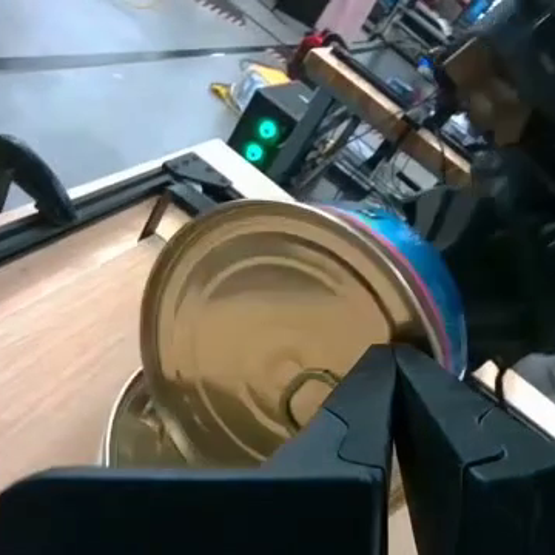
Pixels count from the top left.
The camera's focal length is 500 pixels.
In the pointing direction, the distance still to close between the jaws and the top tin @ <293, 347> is 14 mm.
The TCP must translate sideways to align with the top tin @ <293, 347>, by 24 mm to the left.
